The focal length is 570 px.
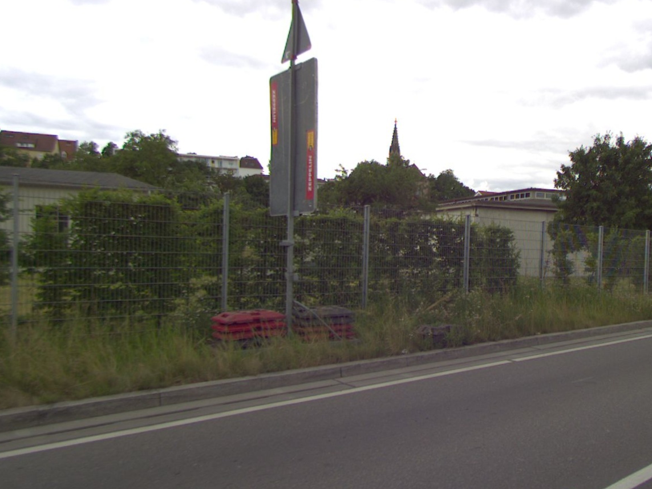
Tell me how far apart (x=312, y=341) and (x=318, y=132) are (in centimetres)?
267

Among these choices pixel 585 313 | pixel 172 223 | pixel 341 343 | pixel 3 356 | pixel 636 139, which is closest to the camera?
pixel 3 356

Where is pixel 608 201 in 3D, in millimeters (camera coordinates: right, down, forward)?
(14466, -2161, 27375)

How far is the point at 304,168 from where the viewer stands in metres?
7.95

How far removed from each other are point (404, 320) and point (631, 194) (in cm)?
2425

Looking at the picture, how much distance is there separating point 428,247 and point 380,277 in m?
1.25

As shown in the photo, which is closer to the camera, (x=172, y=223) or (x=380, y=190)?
(x=172, y=223)

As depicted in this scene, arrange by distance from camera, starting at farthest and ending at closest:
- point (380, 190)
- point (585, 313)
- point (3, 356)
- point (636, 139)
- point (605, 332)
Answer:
point (636, 139) > point (380, 190) > point (585, 313) > point (605, 332) > point (3, 356)

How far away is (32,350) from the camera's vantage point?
622 centimetres

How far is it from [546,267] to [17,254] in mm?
11317

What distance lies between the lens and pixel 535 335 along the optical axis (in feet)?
30.3

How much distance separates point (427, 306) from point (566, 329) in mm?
2757

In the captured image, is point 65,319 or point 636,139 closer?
point 65,319

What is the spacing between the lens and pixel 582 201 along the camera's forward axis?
91.6 ft

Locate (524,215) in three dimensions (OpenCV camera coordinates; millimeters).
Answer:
(13645, -1923, 37489)

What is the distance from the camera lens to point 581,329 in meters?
10.0

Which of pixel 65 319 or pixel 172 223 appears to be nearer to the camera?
pixel 65 319

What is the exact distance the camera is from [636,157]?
2817 centimetres

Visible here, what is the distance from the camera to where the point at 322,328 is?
7.93 metres

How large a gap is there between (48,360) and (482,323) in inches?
237

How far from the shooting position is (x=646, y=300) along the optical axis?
12.3 m

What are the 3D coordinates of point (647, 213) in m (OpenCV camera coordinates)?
(16.20, -1.52, 26.72)

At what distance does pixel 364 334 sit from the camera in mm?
8269
